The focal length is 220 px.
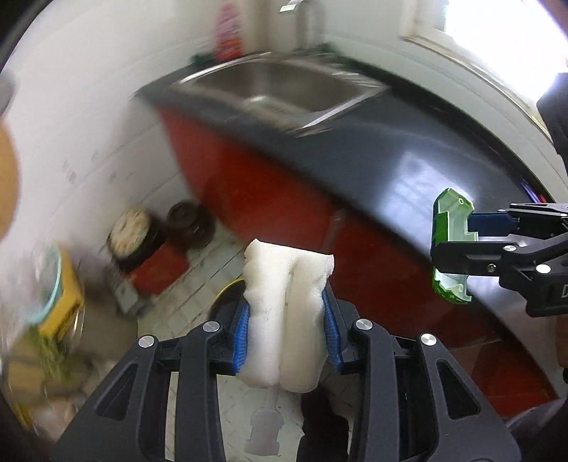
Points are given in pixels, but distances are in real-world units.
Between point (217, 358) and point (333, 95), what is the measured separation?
649 millimetres

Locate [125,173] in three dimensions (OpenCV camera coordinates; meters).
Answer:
(-0.655, -0.235, 0.703)

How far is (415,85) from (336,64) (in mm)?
240

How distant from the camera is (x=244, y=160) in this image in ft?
1.427

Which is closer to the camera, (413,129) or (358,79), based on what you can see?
(413,129)

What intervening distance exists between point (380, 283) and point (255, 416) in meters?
0.765

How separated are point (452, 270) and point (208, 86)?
70.4 cm

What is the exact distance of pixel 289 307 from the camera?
0.097m

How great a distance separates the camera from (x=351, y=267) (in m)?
0.423

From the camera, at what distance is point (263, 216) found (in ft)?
1.867

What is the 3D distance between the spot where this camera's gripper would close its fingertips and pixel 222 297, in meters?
0.364

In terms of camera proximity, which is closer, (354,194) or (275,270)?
(275,270)

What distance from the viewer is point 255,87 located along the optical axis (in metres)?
0.640

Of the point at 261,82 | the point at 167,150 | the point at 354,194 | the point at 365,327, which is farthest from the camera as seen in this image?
the point at 167,150

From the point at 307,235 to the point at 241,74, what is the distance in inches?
22.37

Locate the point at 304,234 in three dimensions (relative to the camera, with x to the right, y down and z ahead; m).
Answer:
(0.042, 0.007, 0.476)

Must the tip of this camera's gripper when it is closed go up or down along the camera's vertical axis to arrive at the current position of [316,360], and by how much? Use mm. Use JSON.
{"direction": "down", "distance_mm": 22}

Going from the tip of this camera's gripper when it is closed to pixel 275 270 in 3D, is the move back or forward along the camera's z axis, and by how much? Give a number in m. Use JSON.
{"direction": "back", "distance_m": 0.023}

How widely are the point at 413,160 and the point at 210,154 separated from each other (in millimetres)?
489

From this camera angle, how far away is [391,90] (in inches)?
18.24

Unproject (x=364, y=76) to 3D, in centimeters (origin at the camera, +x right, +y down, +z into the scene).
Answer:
(22.8, -44.3, 47.9)

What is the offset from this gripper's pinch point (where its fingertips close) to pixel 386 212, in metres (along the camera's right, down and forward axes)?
(0.120, -0.057, 0.107)

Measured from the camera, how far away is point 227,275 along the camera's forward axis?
0.986 m

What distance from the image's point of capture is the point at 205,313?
88.6 centimetres

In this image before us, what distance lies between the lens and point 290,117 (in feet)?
1.067

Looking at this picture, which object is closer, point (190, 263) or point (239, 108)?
point (239, 108)

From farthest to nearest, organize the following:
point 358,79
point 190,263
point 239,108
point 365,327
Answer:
point 190,263 > point 358,79 > point 239,108 > point 365,327
